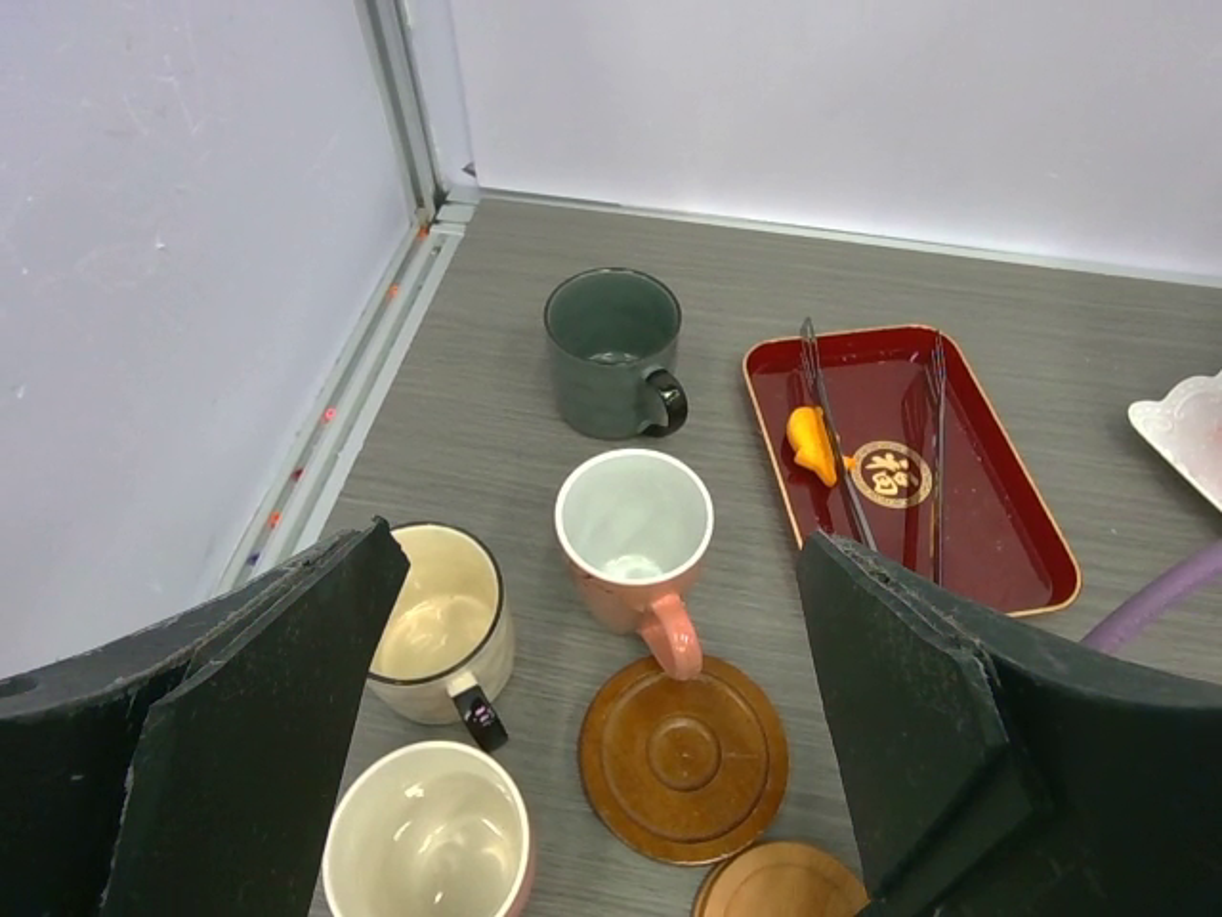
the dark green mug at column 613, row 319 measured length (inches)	4.6
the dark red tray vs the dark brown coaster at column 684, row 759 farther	dark red tray
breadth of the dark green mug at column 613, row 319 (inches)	3.0
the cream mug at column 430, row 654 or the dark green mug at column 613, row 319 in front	cream mug
